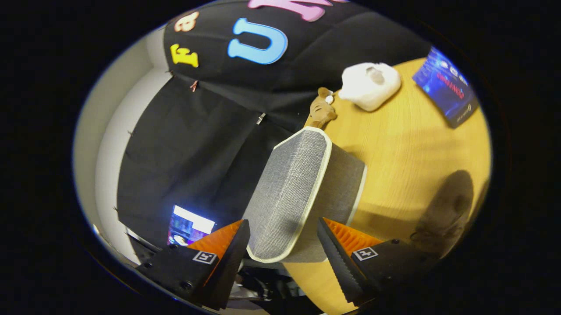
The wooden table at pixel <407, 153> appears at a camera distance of 7.8 in.
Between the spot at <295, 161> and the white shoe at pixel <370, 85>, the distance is 10.8 in.
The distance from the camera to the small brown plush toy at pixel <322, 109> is 20.1 in.
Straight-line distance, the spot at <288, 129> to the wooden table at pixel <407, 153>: 38.3 in.
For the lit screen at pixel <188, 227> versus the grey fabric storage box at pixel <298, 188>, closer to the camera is the grey fabric storage box.
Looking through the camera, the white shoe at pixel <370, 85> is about 9.5 in away.
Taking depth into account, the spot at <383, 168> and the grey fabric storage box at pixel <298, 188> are 7.3 in apart.
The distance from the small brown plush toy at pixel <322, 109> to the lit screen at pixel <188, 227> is 51.9 in.
